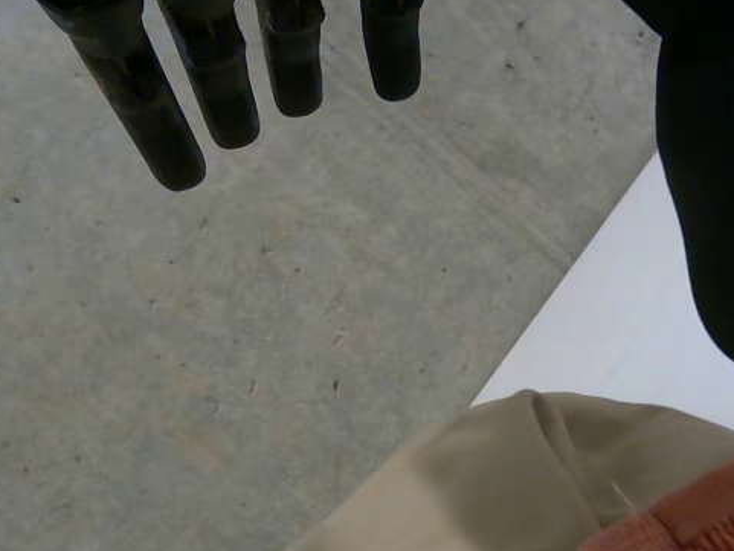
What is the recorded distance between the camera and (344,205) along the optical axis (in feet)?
1.625

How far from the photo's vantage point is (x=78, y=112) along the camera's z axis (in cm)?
47.3

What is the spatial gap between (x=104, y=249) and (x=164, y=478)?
0.180 m

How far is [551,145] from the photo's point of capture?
0.524 metres

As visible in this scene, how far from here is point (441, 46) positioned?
518 millimetres

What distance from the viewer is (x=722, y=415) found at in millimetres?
224

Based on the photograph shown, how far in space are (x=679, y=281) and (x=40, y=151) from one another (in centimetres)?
45.3

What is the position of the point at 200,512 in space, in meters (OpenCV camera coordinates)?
(-0.128, 0.183, 0.461)

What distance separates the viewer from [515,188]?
51.6cm

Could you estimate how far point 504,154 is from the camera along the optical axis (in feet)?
1.698

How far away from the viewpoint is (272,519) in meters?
0.468

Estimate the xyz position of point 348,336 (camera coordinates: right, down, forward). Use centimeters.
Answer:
(-1.4, 5.0, 48.7)

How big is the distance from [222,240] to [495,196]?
23.0 cm

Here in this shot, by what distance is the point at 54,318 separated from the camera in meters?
0.459

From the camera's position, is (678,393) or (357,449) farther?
(357,449)

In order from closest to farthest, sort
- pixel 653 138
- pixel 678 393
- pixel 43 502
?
pixel 678 393
pixel 43 502
pixel 653 138

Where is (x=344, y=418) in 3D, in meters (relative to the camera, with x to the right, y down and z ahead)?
(-0.018, 0.116, 0.481)

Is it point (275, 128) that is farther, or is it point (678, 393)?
point (275, 128)

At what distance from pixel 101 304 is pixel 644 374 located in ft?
1.255

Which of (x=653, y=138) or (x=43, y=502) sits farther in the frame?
(x=653, y=138)

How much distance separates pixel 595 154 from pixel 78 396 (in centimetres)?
47.1

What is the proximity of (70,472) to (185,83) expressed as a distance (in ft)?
1.012

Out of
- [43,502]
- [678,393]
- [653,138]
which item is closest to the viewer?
[678,393]
